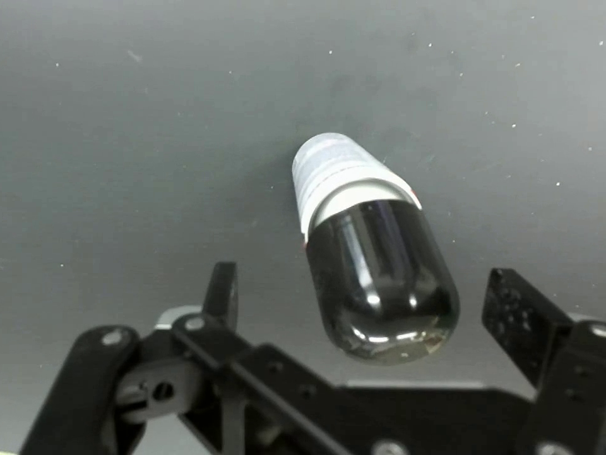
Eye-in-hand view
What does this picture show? It shows a white container with a shiny black cap lying on a dark grey surface, with a black gripper open around its capped end.
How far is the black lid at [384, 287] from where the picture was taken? Looks like 164 millimeters.
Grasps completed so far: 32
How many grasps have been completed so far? 32 grasps
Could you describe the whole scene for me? A white container with a glossy black rounded cap lies on its side on a dark grey surface dotted with small light specks. The black jaws of a gripper reach in from the bottom of the view, one on either side of the capped end. Bright reflections show on the shiny cap.
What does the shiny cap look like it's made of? It looks like glossy plastic.
